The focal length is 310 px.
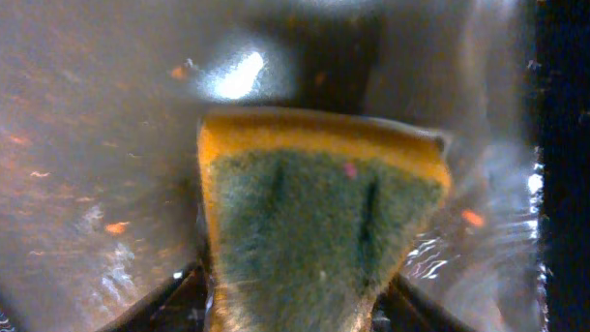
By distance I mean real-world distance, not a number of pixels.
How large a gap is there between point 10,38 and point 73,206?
47mm

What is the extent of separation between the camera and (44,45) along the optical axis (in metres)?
0.07

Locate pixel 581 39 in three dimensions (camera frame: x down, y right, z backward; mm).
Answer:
(-31, 69, -77)

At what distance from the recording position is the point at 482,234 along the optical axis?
0.10 m

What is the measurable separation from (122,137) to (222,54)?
36mm

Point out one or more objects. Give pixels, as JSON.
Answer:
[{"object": "yellow-and-green sponge", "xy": [317, 203]}]

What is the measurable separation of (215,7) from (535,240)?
11.3cm

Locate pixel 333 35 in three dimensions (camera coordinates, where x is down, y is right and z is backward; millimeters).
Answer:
(-32, 9, -76)

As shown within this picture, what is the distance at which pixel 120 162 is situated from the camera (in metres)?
0.09

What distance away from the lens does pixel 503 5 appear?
7.3 centimetres

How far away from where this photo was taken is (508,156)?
87 millimetres

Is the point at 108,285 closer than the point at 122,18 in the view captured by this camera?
No

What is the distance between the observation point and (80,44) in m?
0.07

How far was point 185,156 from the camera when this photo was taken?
0.281ft

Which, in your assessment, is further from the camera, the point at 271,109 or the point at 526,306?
the point at 526,306

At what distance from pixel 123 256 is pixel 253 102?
65 millimetres

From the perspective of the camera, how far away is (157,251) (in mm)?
97
